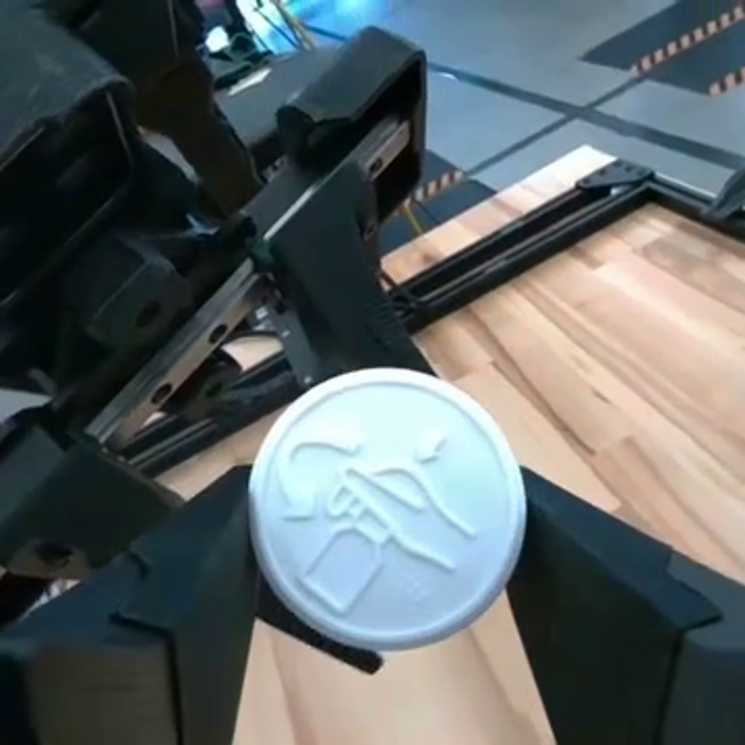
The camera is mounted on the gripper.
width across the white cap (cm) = 4
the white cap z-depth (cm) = 9
